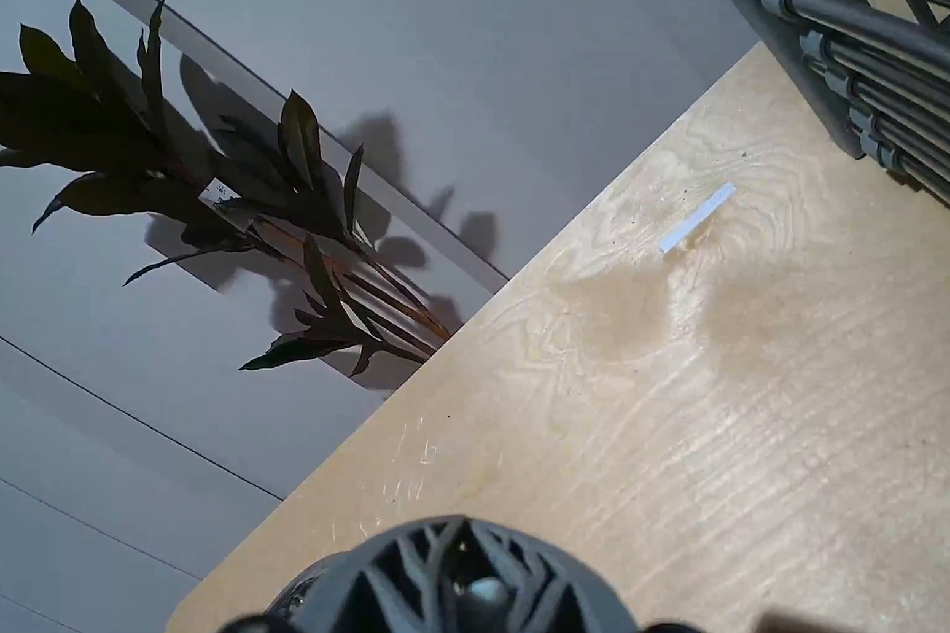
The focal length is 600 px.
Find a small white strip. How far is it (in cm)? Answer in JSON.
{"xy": [678, 234], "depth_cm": 28.4}
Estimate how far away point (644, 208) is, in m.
0.322
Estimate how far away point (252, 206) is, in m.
1.343
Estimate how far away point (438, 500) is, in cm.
32.2
